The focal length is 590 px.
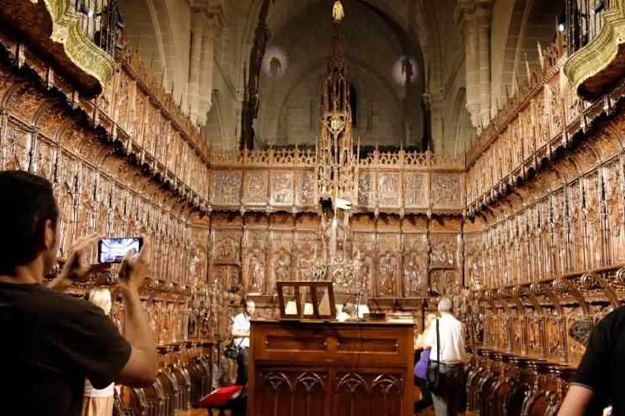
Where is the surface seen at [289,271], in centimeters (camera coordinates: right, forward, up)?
(-63, 1621, -174)

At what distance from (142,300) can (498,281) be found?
8739 mm

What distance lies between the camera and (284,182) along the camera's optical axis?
16377 millimetres

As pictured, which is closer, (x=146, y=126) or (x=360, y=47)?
(x=146, y=126)

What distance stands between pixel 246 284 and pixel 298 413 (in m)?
11.0

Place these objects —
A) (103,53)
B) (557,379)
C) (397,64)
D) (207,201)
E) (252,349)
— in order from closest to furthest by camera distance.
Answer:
1. (252,349)
2. (557,379)
3. (103,53)
4. (207,201)
5. (397,64)

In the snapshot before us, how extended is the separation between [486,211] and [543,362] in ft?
27.2

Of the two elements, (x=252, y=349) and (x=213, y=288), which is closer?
(x=252, y=349)

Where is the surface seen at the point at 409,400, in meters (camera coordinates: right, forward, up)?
(0.84, 5.07, -1.67)

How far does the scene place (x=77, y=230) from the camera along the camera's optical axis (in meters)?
9.20

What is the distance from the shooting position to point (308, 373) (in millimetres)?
5174

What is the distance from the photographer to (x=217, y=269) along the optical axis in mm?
16294

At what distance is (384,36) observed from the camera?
2949 cm

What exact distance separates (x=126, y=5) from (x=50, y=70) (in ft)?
24.9

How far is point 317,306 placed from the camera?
5.21 meters

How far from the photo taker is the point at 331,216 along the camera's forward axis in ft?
52.3

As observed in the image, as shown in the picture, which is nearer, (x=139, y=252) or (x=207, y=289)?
(x=139, y=252)

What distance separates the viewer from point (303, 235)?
1637cm

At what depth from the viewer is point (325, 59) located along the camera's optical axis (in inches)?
1198

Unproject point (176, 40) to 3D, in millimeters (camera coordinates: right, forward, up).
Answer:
(-3466, 15098, 4280)

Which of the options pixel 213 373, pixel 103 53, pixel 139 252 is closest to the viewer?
pixel 139 252

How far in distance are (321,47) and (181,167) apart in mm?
18243

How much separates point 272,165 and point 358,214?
8.98 ft
